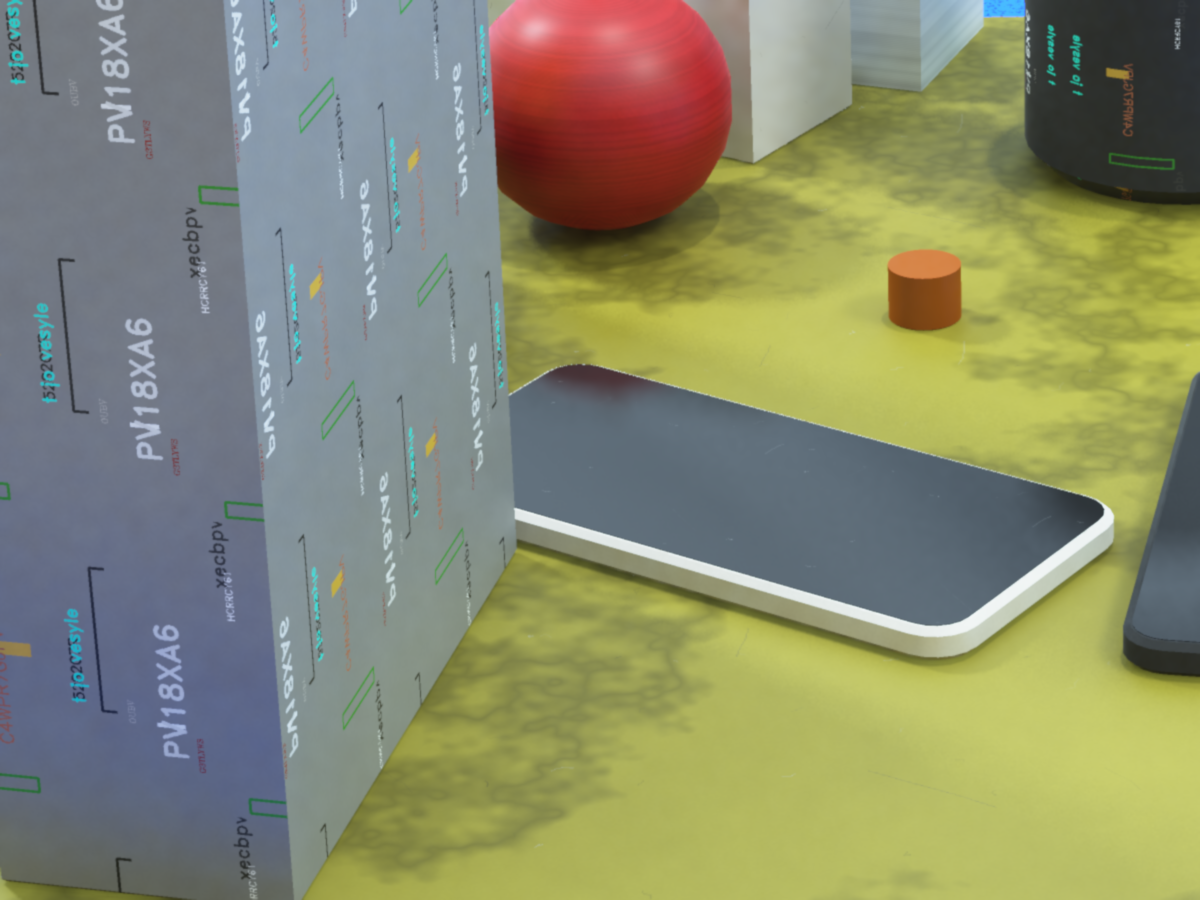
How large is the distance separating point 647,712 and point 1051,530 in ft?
0.36

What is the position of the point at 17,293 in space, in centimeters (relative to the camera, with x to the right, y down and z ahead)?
(-11.0, -3.0, 92.5)

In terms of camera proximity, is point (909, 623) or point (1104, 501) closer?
point (909, 623)

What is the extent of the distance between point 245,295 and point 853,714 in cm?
19.1

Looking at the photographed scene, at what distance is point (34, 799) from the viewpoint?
3.197 ft

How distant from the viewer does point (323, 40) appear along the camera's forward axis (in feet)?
3.10

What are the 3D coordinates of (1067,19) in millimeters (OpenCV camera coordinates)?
(121, -111, 1263)

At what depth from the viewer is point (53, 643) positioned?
37.68 inches

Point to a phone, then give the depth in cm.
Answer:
(788, 513), 110.3 cm

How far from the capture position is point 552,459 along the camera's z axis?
1133 mm

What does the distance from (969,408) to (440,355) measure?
0.587ft

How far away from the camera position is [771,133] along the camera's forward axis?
4.314ft

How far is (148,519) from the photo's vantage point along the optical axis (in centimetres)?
93.9

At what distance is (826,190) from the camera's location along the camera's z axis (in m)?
1.29

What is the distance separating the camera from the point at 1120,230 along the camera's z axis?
4.139 ft

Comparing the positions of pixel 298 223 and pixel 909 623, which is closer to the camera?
pixel 298 223

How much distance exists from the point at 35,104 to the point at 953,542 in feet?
0.89
